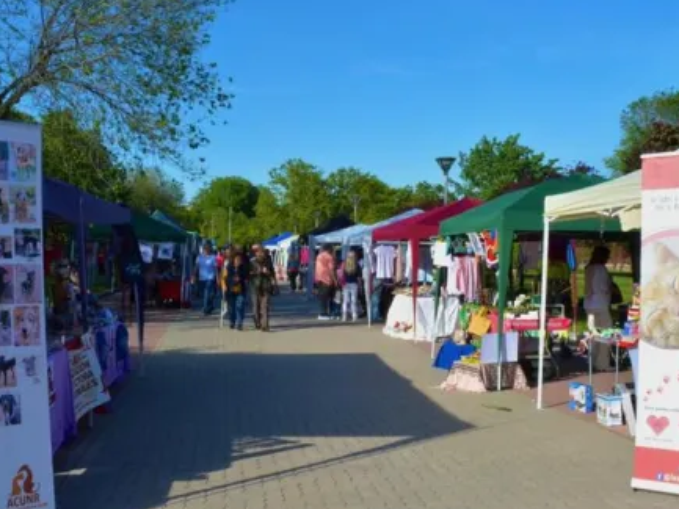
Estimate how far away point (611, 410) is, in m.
8.594
